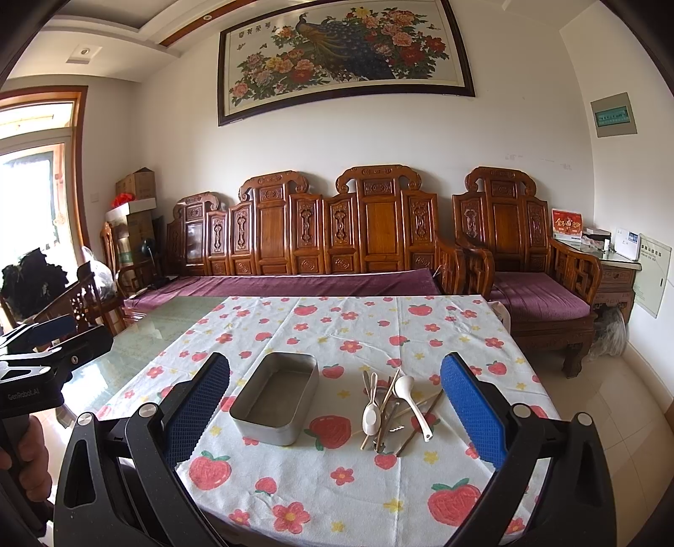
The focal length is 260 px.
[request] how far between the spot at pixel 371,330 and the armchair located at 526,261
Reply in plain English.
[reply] I'd say 49.9 inches.
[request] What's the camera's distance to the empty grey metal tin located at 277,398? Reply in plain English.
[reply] It's roughly 19.3 inches from the lens.
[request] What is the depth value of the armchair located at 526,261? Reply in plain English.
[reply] Looks like 51.3 inches.
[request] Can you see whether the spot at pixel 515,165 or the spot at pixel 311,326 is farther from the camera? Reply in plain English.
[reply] The farther one is the spot at pixel 515,165.
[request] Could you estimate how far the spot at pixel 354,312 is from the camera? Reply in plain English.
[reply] 33.0 inches, roughly.
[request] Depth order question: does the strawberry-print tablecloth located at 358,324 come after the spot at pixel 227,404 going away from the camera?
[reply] Yes
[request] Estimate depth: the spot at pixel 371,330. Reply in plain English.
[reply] 28.5 inches, roughly.
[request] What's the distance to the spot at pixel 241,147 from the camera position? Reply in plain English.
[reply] Estimated at 63.0 inches.
